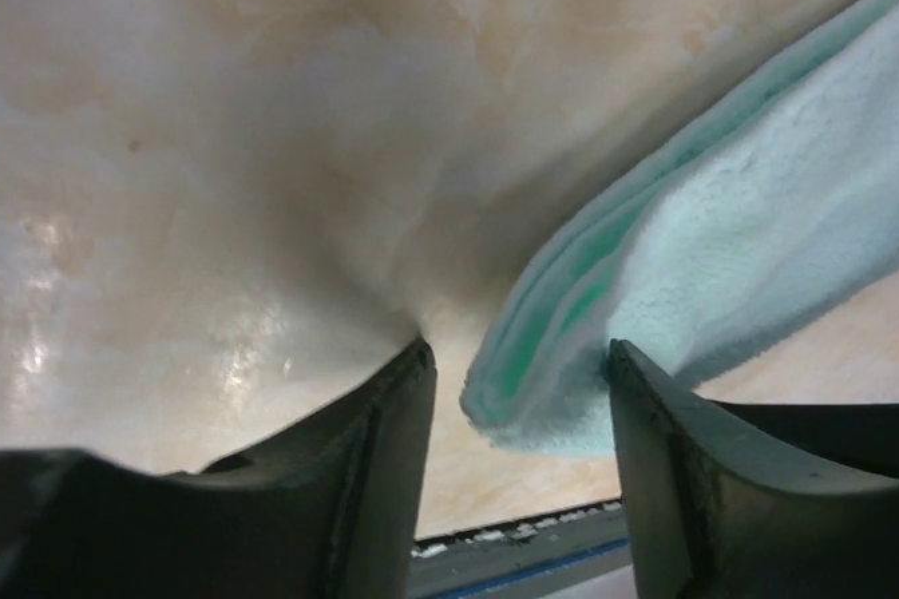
**Question:** What is the remaining forward travel for the fingers to reach the towel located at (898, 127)?
a) 4.5 centimetres b) 2.9 centimetres
**Answer:** a)

**Question:** Tell me which way, left or right, the TCP should go for the towel.
a) left b) right
**Answer:** b)

